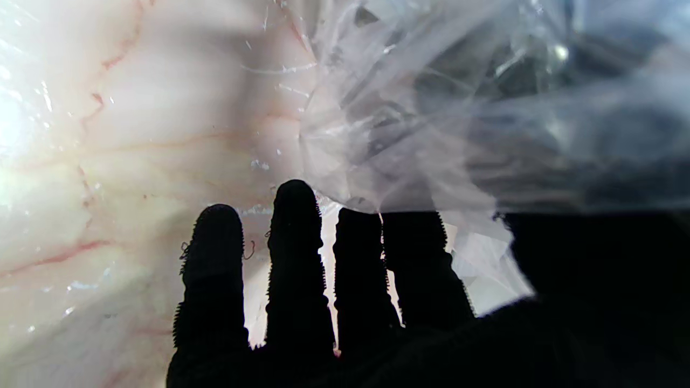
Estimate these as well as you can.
I need to know if the surface at (141, 258) is closer than 10 centimetres to the camera. (yes/no)

No

Which is closer: the surface at (261, 60), the surface at (67, 213)?

The surface at (67, 213)

Distance of the surface at (49, 136) relative to the surface at (99, 220)?

4.6 centimetres

Give the depth of the surface at (96, 100) relative to the camera.

15.6 centimetres

how far away is the surface at (99, 220) from the camera in this shot

15.1 centimetres

How far does the surface at (94, 26) lie from the point of view of this shot?

15.8 centimetres

